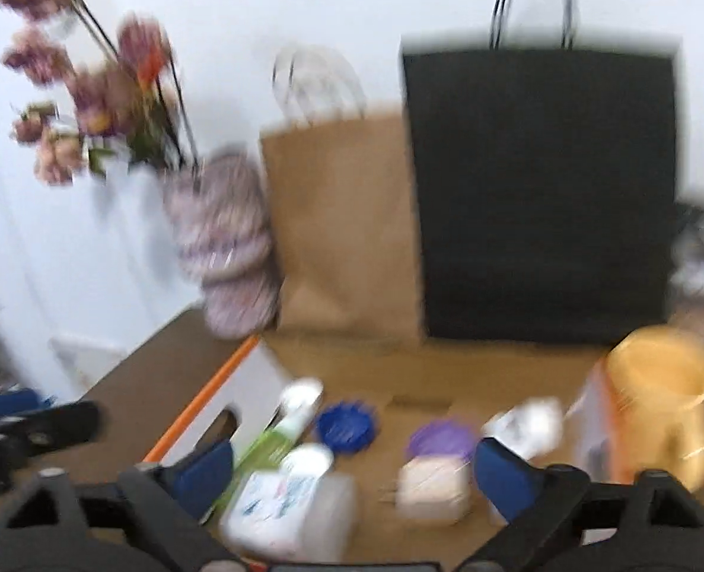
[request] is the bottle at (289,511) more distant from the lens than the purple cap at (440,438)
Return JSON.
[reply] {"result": false}
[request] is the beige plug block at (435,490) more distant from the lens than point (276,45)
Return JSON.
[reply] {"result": false}
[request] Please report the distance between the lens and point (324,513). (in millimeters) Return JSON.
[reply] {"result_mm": 264}
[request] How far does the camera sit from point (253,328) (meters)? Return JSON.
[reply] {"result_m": 0.598}
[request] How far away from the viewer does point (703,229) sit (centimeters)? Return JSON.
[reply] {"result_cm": 31.8}
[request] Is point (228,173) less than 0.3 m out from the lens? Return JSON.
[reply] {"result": false}
